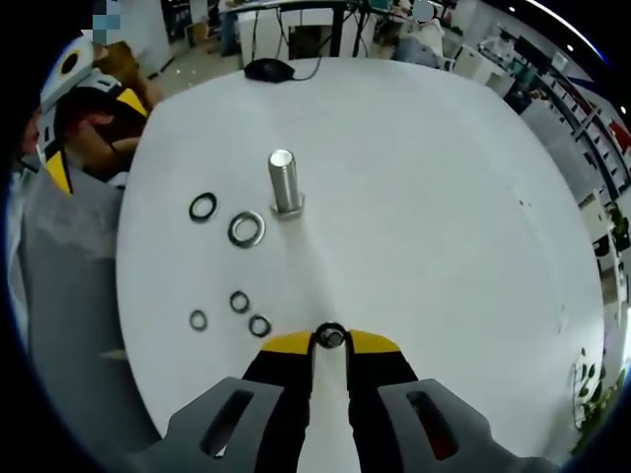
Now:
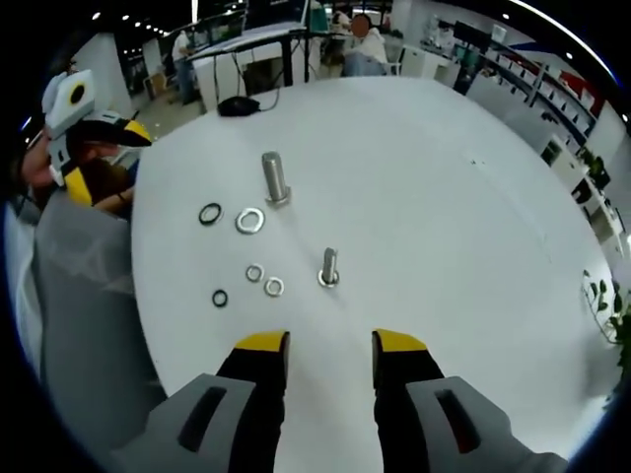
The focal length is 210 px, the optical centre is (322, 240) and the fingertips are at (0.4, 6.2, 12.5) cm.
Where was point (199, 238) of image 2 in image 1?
[186, 237]
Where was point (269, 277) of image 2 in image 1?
[256, 309]
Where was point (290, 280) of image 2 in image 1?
[281, 317]
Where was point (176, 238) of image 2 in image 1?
[163, 230]
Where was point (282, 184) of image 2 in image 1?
[293, 193]
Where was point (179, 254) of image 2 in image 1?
[163, 252]
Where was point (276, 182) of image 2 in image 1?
[286, 190]
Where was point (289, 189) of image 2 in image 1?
[302, 198]
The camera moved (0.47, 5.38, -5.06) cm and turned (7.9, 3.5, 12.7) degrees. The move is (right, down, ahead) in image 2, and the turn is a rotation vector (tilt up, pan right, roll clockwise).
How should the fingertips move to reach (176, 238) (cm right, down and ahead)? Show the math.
Match in image 1: (163, 230)
Lens distortion: too large to triangulate
Depth by eye ≈ 21.9 cm
Right of the camera ≈ -18.5 cm
Down from the camera ≈ -0.2 cm
Offset = (right, down, depth) - fingertips = (-18.5, -0.2, 21.9) - (0.4, 6.2, 12.5) = (-18.9, -6.4, 9.4) cm
Between the fingers? no
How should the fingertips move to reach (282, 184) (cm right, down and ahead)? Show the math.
Match in image 1: (293, 193)
Lens distortion: small
Corrected for the turn = (293, 193) rotated by (-7.9, -3.5, -12.7) degrees = (274, 231)
Shift in y = 231 - 184 = 47 px
Pixels from centre = 231 - 240 = -9 px
Depth = (focal length · move down - pixels from centre · move ahead) / shift = (210 · 5.38 - (-9) · (-5.06)) / 47 = (1129.8 - 45.54) / 47 = 1084.26 / 47 = 23.1 cm
Right of the camera ≈ -4.6 cm
Down from the camera ≈ -6.4 cm
Offset = (right, down, depth) - fingertips = (-4.6, -6.4, 23.1) - (0.4, 6.2, 12.5) = (-5.0, -12.6, 10.6) cm
Between the fingers? no
